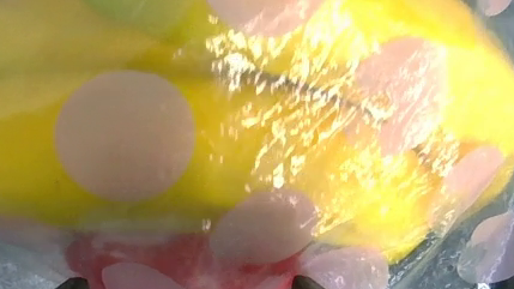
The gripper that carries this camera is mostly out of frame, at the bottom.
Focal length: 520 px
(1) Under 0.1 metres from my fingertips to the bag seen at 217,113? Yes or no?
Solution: yes
